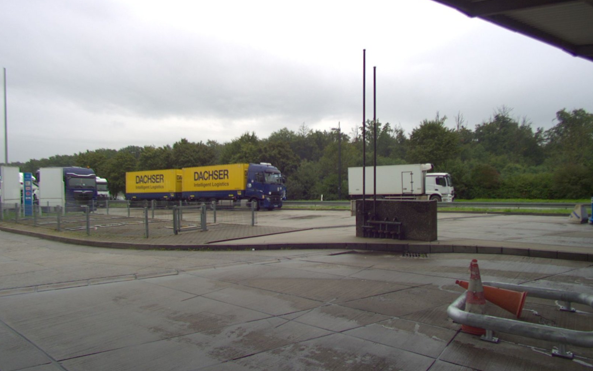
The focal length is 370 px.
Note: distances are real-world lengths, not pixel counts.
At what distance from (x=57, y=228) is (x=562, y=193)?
4246 centimetres

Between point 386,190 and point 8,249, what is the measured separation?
32067 mm

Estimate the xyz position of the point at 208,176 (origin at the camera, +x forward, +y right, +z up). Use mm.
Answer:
(33668, -8107, 839)

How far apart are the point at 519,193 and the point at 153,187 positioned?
125ft

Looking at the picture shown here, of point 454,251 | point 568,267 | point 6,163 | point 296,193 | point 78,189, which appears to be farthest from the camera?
point 296,193

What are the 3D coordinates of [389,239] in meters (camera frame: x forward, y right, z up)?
(10.10, 2.52, -1.42)

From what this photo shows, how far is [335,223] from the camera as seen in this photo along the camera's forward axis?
17.8 meters

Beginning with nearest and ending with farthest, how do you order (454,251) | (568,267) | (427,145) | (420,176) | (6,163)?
1. (568,267)
2. (454,251)
3. (6,163)
4. (420,176)
5. (427,145)

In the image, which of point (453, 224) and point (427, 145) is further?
point (427, 145)

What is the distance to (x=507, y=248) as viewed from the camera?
855cm

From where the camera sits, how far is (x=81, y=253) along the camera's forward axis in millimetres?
9660

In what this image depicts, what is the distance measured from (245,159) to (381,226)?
144 ft

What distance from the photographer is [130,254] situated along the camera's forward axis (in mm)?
9349

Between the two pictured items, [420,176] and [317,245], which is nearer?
[317,245]

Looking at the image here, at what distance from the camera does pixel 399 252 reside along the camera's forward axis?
9309mm

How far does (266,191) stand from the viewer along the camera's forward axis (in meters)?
30.2

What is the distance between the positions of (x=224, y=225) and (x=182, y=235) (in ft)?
9.44

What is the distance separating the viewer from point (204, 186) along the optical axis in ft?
111

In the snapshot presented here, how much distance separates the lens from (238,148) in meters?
54.6

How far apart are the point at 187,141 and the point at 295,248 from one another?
5976cm

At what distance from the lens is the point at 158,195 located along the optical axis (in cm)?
3721

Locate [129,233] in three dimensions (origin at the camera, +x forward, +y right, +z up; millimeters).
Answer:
(11756, -5394, -1520)

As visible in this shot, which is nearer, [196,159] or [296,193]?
[296,193]
